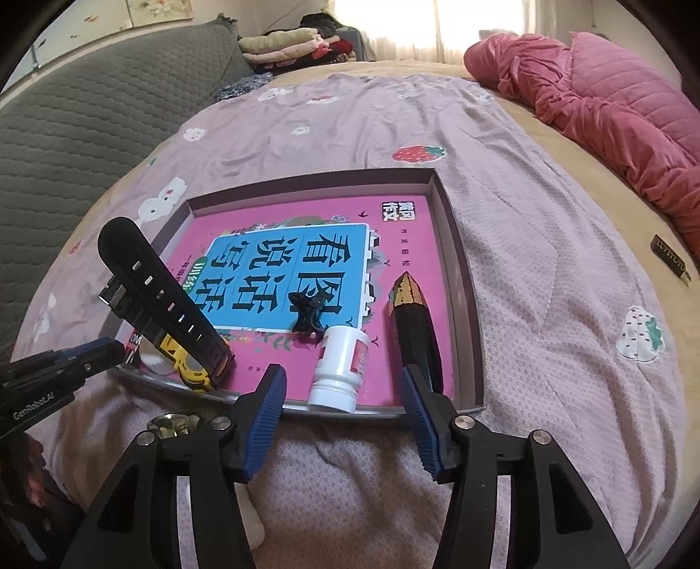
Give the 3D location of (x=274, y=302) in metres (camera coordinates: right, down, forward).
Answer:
(-0.053, 0.002, 0.197)

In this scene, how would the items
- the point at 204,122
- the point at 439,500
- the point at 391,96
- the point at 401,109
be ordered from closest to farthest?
the point at 439,500 < the point at 401,109 < the point at 391,96 < the point at 204,122

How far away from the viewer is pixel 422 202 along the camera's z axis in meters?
0.244

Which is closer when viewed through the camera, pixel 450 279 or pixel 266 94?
pixel 450 279

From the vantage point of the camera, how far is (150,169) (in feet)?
1.444

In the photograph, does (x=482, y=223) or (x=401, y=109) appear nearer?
(x=482, y=223)

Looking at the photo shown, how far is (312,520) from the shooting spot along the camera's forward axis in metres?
0.117

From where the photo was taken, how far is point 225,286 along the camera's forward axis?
8.56 inches

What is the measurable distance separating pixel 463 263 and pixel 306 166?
0.874ft

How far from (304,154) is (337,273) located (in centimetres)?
25.1

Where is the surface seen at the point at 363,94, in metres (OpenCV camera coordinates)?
(0.043, -0.489, 0.506)

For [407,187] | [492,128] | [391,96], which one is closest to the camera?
[407,187]

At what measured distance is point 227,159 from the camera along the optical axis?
0.407m

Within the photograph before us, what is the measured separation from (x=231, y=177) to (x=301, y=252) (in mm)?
251

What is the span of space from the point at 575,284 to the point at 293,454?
250 mm

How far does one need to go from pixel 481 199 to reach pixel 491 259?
0.092m

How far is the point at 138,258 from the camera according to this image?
0.074 metres

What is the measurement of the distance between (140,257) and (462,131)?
0.468 metres

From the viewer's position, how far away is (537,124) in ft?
1.345

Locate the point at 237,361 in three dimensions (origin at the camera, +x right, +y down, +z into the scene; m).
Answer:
(-0.074, 0.042, 0.172)

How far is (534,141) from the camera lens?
35.1 cm

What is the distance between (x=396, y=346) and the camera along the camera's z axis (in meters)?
0.161

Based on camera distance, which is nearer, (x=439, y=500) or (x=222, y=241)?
(x=439, y=500)
